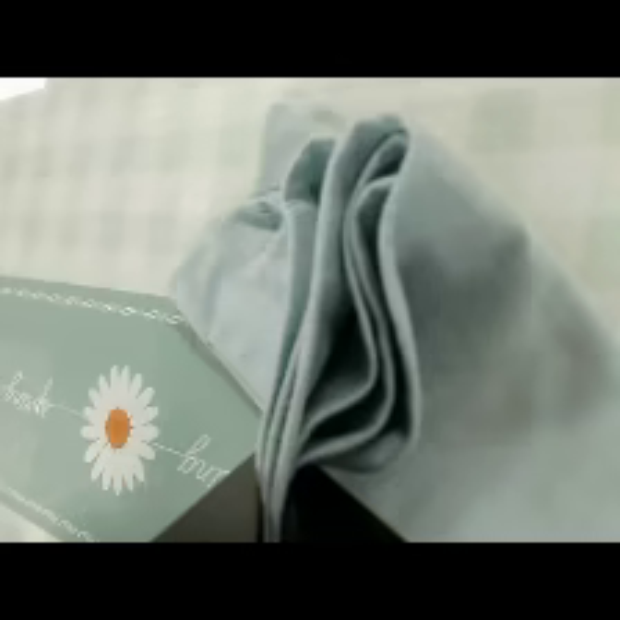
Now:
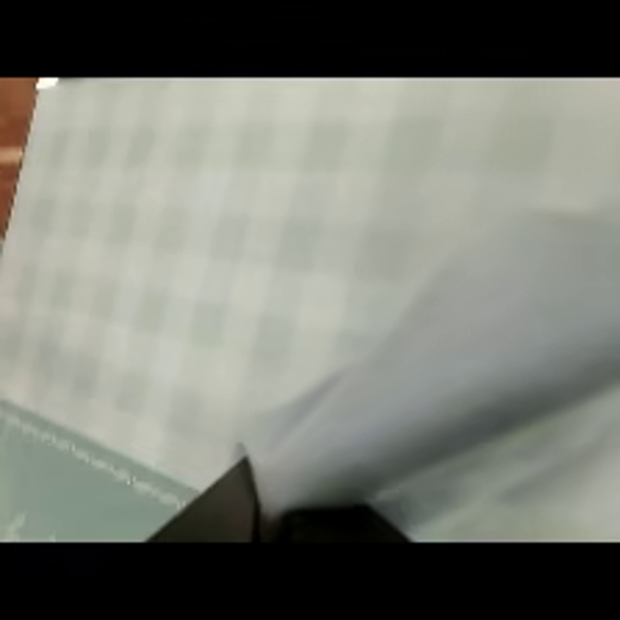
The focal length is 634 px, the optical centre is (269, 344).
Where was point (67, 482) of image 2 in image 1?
[60, 332]
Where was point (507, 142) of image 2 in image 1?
out of view
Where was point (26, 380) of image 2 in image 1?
[19, 252]
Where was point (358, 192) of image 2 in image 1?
out of view
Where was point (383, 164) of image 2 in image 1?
out of view
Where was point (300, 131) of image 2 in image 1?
out of view
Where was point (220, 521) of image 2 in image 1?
on the gripper
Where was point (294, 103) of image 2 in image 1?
out of view
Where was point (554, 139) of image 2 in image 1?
out of view
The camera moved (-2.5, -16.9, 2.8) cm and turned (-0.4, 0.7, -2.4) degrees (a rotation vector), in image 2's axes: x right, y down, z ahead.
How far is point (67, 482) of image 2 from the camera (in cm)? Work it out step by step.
In image 1: (60, 332)
Lens distortion: small
With the camera's turn undone = (60, 332) rotated by (0.4, -0.7, 2.4) degrees = (52, 319)
Shift in y = 319 - 482 = -163 px
Pixels from centre = 319 - 344 = -25 px
Depth = (focal length * move down - pixels from centre * move ahead) / shift = (634 * (-16.9) - (-25) * 2.8) / (-163) = (-10714.6 - (-70)) / (-163) = -10644.6 / (-163) = 65.3 cm
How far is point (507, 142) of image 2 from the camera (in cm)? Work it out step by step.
In image 1: out of view, so can't triangulate
Depth: about 40.0 cm
